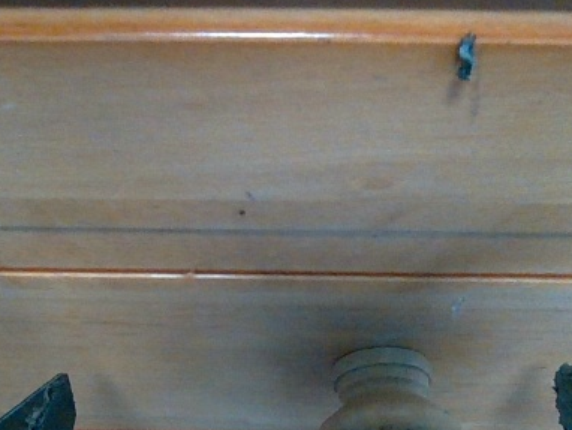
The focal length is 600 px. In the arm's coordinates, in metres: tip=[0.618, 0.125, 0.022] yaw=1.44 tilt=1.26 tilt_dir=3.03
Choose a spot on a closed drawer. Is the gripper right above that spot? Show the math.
Closed drawer: at (228, 159)
Spot straight below the gripper: (304, 389)
Gap right in the picture ≈ -0.010 m
Gap up in the picture ≈ 0.004 m
Picture right, in the arm's axes = (cos(yaw), sin(yaw)) = (cos(1.44), sin(1.44)) = (0.130, 0.991)
Picture up, in the arm's axes = (-sin(yaw), cos(yaw)) = (-0.991, 0.130)
Move = gap right * picture right + gap up * picture up = -0.010 * (0.130, 0.991) + 0.004 * (-0.991, 0.130) = (-0.005, -0.009) m
Goal = tip + move = (0.618, 0.125) + (-0.005, -0.009) = (0.613, 0.116) m
Distance to move = sqrt((-0.005)^2 + (-0.009)^2) = 0.010 m
Lined up (within 0.02 m)? 0.010 < 0.02, so yes
